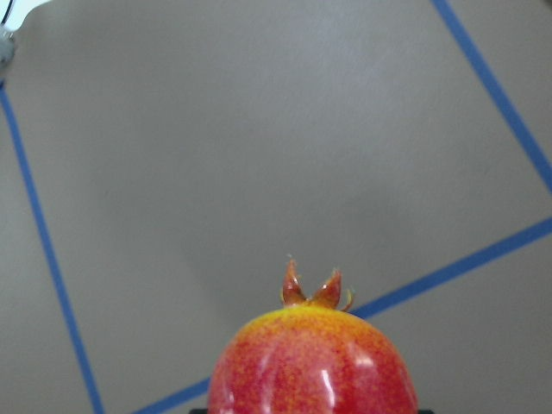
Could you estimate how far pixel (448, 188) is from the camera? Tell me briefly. From the lens, pixel (448, 188) is about 298 millimetres away.
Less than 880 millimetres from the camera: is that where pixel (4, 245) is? yes
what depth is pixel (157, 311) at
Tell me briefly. The depth at pixel (157, 311) is 341 millimetres.
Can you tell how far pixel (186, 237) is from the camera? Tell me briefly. In camera coordinates, pixel (186, 237) has a depth of 344 millimetres.
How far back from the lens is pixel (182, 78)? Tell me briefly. The z-distance from the camera to pixel (182, 78) is 367 millimetres.
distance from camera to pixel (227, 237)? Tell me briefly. Looking through the camera, pixel (227, 237) is about 334 millimetres away.
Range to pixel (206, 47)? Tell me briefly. The range from the camera to pixel (206, 47) is 365 millimetres.
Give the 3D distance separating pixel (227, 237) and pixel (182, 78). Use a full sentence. The real-world distance between pixel (227, 237) and pixel (182, 78) is approximately 154 millimetres.
